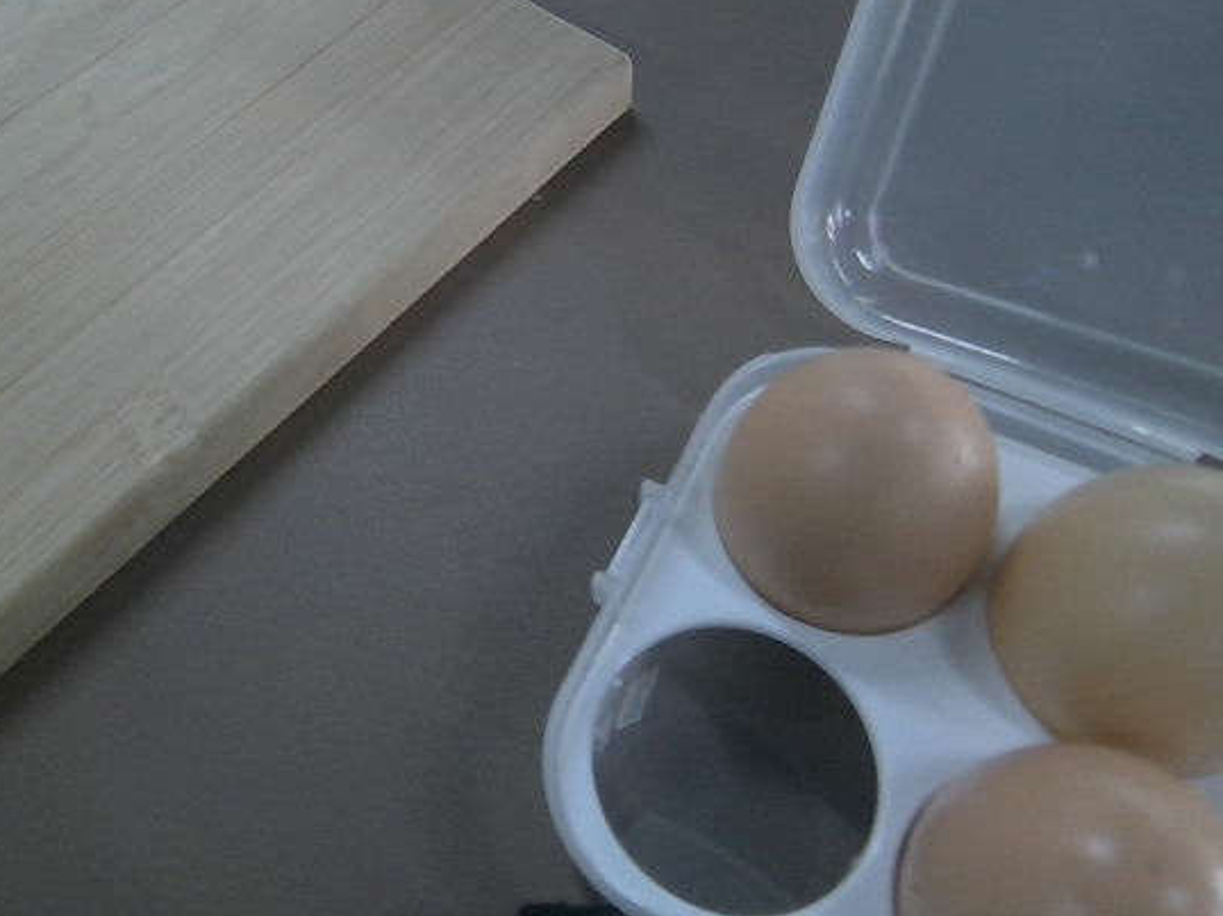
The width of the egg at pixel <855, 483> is 0.042 meters.
